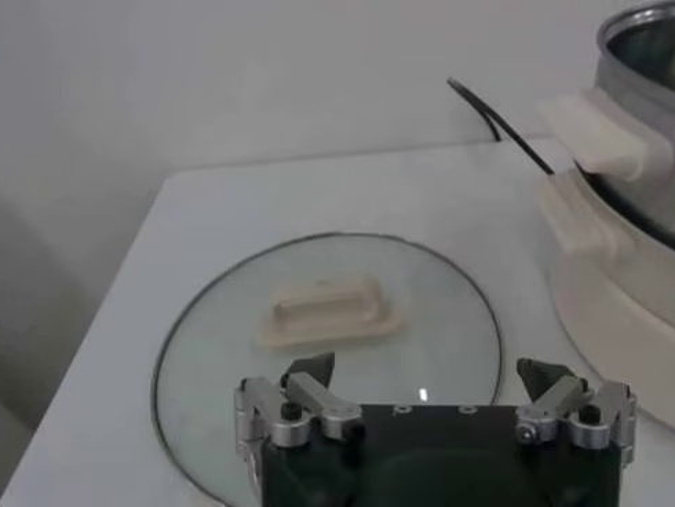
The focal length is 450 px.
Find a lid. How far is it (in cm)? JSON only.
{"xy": [426, 360], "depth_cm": 35.9}
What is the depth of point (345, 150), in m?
0.605
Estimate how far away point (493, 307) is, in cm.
40.4
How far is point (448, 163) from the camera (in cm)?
58.4
